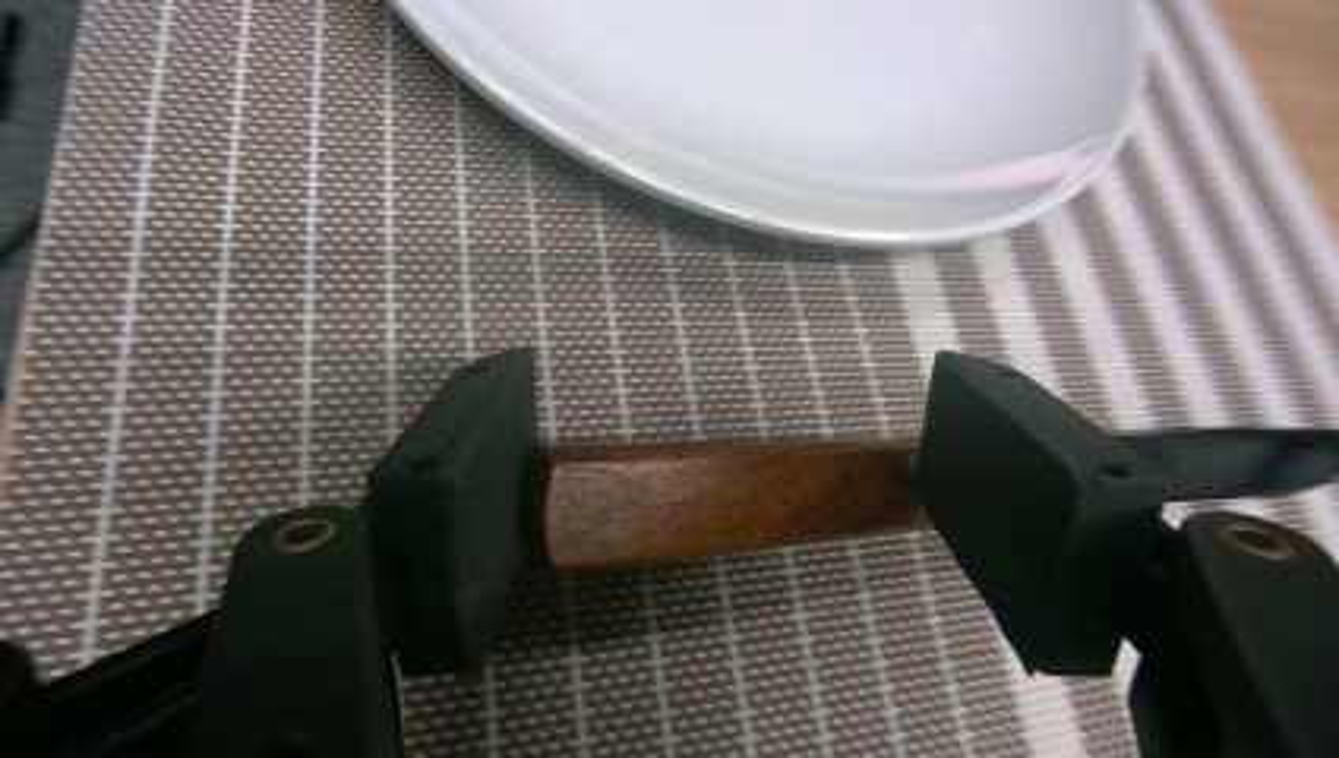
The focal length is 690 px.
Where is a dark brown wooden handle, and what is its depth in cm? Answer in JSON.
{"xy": [648, 503], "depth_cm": 10.0}
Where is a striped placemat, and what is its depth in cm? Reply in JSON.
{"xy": [323, 235], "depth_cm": 12.0}
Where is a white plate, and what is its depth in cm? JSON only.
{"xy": [847, 121], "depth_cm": 15.7}
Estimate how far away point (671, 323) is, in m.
0.131
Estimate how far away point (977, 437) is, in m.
0.086
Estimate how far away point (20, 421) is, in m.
0.098
